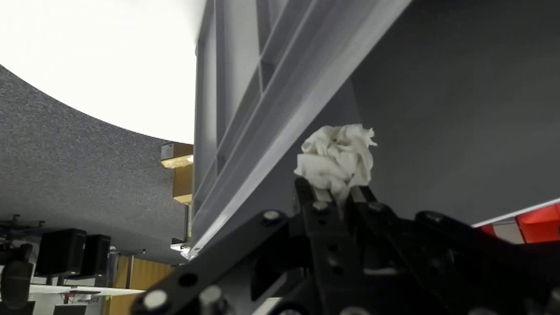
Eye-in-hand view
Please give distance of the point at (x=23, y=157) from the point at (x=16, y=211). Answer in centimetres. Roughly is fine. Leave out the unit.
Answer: 154
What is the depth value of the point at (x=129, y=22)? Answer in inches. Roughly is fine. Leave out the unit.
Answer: 25
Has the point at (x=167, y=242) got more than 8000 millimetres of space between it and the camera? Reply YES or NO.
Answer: NO.
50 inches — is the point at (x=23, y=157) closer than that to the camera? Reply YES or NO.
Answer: NO.
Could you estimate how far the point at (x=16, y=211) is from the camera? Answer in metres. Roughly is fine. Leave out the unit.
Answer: 3.66
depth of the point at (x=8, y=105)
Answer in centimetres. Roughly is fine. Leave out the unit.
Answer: 198
